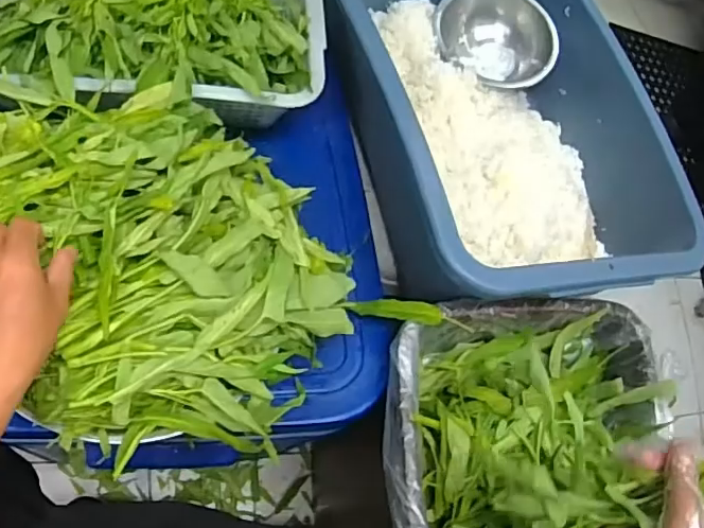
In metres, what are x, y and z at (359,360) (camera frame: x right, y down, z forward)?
(0.008, 0.094, 0.648)

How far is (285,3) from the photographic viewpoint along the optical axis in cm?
71.4

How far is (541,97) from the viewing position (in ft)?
2.987

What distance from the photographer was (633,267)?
2.065ft

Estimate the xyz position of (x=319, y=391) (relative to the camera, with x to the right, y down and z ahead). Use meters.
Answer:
(-0.030, 0.120, 0.616)

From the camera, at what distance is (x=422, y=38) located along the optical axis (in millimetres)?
859

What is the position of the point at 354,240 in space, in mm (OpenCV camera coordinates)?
(3, -25, 705)

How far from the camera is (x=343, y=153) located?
739 mm

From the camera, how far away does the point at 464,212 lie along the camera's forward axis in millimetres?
740

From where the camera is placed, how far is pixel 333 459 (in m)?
1.007

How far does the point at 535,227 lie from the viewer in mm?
751

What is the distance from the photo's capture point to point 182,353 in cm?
45.7
